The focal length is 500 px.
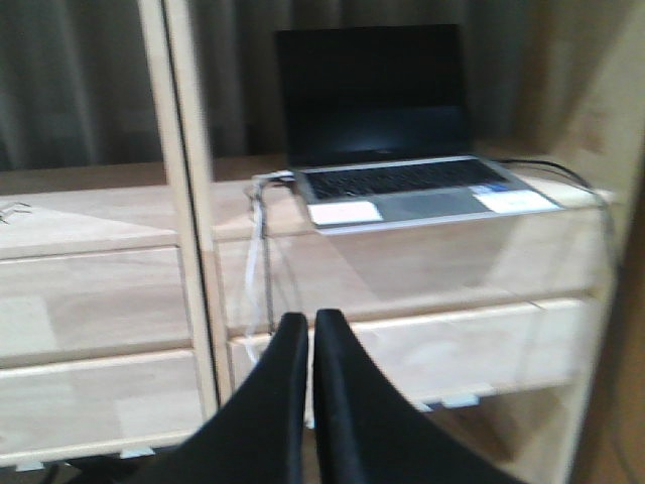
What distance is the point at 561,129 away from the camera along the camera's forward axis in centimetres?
81.3

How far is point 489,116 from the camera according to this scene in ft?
3.228

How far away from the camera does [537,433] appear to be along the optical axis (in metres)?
0.989

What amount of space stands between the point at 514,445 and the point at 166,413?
0.762 metres

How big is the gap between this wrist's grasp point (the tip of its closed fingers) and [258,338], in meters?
0.563

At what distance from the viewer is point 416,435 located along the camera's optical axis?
7.0 cm

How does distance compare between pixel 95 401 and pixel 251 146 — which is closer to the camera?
pixel 95 401

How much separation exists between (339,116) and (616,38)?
15.46 inches

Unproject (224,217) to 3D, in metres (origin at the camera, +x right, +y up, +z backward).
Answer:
(-0.108, 0.007, -0.633)

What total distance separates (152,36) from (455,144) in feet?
1.665

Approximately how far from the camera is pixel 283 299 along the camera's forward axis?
638 millimetres

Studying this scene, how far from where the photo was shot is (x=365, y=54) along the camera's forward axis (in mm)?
806

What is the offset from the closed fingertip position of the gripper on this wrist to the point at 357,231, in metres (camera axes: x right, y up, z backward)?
(0.057, 0.020, -0.479)

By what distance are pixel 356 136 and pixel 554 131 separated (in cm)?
33.2

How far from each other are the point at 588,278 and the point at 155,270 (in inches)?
24.22

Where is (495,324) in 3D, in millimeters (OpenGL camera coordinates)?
(276, -151, -749)

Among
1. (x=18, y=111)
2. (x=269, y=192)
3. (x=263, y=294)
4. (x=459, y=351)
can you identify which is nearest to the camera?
(x=263, y=294)

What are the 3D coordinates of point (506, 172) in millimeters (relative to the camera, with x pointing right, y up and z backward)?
(287, 73, -733)

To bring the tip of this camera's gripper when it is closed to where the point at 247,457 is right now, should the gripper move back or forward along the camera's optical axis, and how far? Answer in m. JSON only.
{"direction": "back", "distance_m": 0.057}

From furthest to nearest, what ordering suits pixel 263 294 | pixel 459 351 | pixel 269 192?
pixel 459 351 > pixel 269 192 > pixel 263 294

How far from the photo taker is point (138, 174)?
0.780 meters

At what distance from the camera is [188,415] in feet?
2.364

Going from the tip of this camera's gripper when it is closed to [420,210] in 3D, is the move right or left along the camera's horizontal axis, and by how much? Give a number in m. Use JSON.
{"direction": "right", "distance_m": 0.138}

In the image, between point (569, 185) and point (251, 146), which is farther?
point (251, 146)

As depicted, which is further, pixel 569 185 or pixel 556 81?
pixel 556 81

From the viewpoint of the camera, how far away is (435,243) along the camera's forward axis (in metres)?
0.679

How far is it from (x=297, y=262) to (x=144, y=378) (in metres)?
0.276
